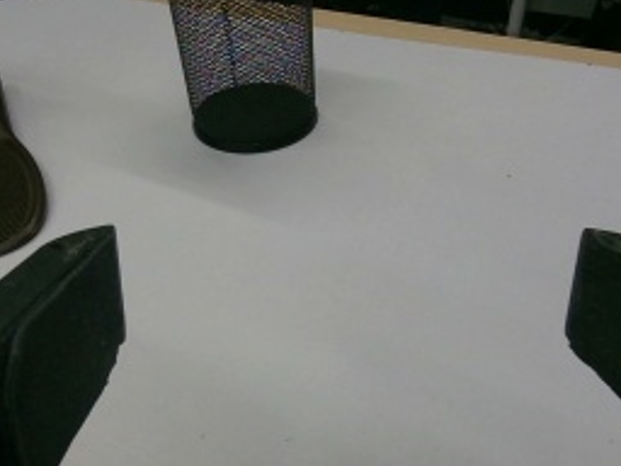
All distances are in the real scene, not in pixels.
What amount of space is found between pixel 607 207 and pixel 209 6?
226 millimetres

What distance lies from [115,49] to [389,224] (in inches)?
12.72

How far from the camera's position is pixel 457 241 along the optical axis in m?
0.255

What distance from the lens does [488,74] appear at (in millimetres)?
386

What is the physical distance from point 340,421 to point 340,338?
36 millimetres

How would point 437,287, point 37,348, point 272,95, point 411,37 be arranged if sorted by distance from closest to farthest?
point 37,348 → point 437,287 → point 272,95 → point 411,37

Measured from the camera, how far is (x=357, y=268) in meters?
0.245

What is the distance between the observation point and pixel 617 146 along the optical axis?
0.310 meters

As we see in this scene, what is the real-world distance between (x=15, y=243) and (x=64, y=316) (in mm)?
219

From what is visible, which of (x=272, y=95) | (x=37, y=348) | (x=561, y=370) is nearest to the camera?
(x=37, y=348)

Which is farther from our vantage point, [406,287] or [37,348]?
[406,287]

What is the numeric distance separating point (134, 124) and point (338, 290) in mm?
203

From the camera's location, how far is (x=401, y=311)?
0.225 meters

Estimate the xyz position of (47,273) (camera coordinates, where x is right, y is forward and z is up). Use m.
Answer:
(-0.038, 0.076, -0.006)

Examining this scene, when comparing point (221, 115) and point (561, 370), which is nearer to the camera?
point (561, 370)

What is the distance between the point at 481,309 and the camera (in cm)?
22.4

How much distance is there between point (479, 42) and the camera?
0.485m

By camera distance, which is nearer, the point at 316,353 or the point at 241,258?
the point at 316,353

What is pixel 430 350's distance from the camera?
21.0 centimetres

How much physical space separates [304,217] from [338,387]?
0.101m

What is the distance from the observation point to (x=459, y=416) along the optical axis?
18.9 centimetres

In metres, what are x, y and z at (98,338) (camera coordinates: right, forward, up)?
(-0.034, 0.085, -0.017)

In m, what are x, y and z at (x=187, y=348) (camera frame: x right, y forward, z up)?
(-0.050, 0.215, -0.047)
